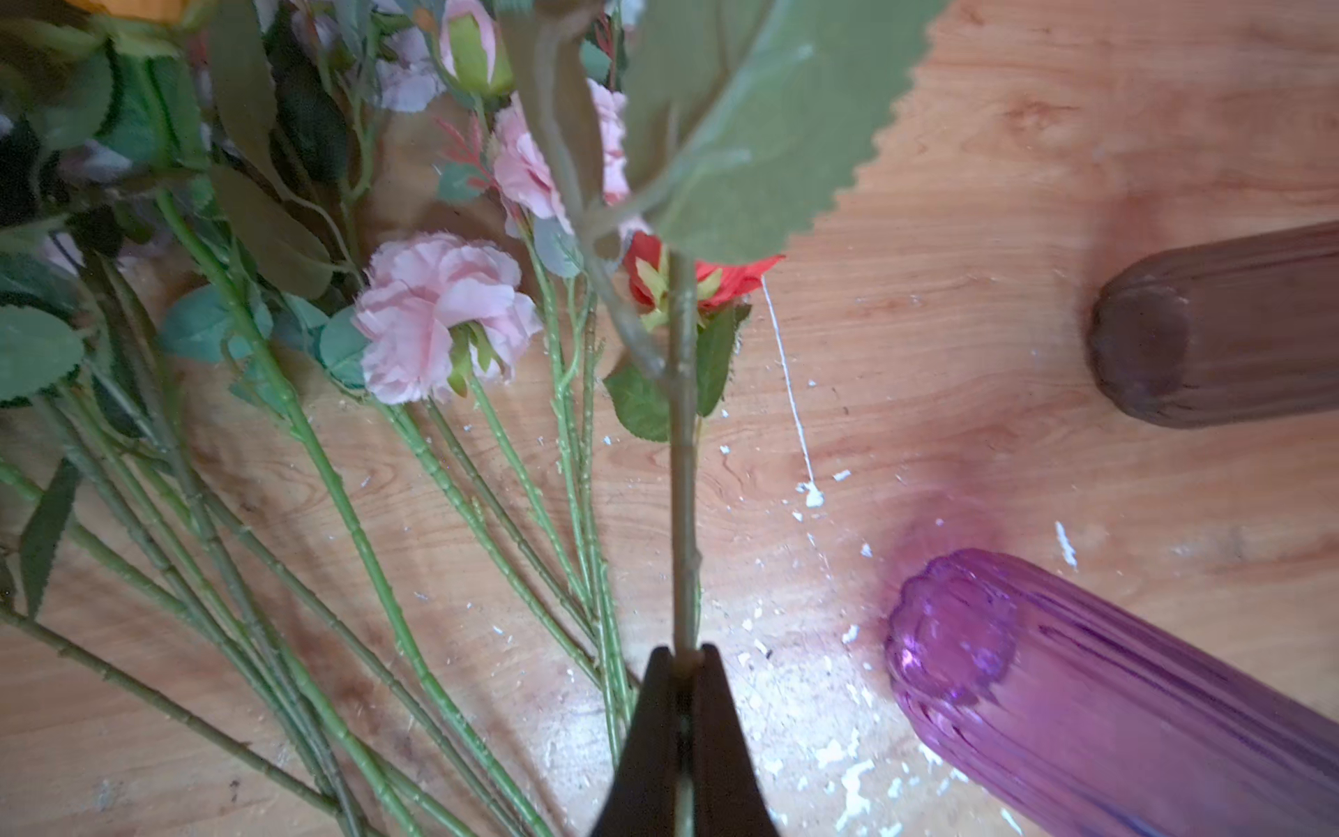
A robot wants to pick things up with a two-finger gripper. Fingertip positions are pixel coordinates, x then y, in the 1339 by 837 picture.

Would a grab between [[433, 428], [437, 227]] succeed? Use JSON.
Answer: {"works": true}

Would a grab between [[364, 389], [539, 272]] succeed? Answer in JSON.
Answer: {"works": false, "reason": "blocked"}

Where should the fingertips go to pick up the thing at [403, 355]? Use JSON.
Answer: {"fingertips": [[356, 382], [513, 385]]}

